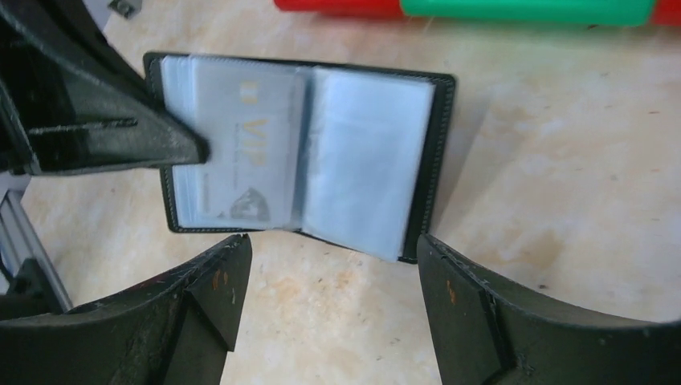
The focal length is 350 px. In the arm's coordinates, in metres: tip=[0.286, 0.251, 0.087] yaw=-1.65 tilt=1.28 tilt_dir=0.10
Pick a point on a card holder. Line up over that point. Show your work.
Card holder: pixel (443, 82)
Where the gripper would land: (382, 260)
Gap right in the image ≈ 0.051 m
Gap up in the image ≈ 0.076 m
Image right, in the arm's axes = (cos(yaw), sin(yaw)) = (cos(-1.65), sin(-1.65)) = (-0.079, -0.997)
Image up, in the arm's axes = (-sin(yaw), cos(yaw)) = (0.997, -0.079)
Move = gap right * image right + gap up * image up = 0.051 * (-0.079, -0.997) + 0.076 * (0.997, -0.079) = (0.072, -0.057) m
Target = tip + move = (0.286, 0.251) + (0.072, -0.057) = (0.358, 0.194) m
Length of the move = sqrt(0.072^2 + (-0.057)^2) = 0.092 m
Lined up before moving (within 0.02 m)? 0.092 >= 0.02, so no
